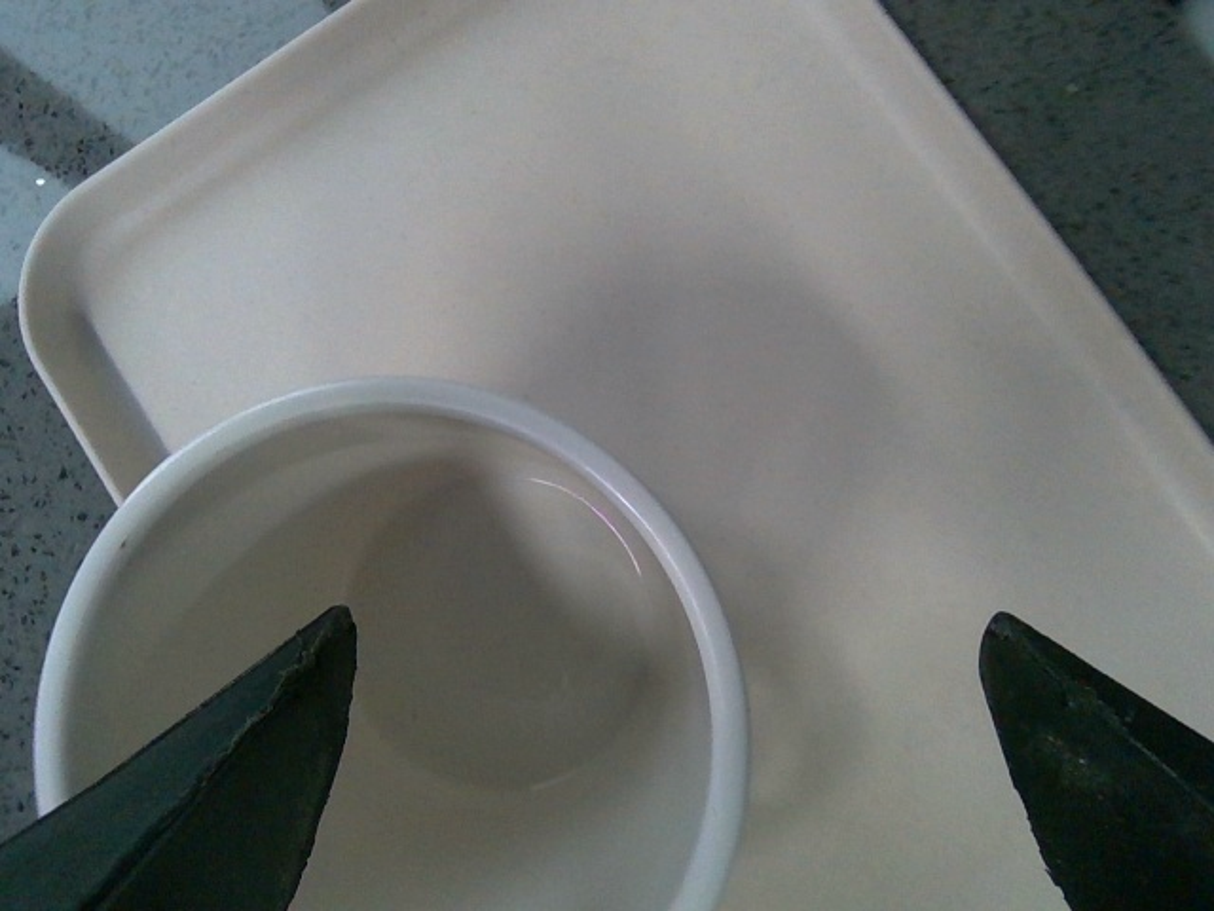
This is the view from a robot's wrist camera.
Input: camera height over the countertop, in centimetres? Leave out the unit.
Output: 19.0
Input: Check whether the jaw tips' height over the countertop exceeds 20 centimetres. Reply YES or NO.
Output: NO.
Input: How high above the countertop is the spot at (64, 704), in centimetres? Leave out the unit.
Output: 9.0
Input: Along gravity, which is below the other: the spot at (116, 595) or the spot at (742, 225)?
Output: spot at (742, 225)
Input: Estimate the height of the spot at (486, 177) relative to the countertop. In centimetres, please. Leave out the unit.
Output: 0.0
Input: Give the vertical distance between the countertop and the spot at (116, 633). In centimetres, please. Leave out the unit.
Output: 8.6
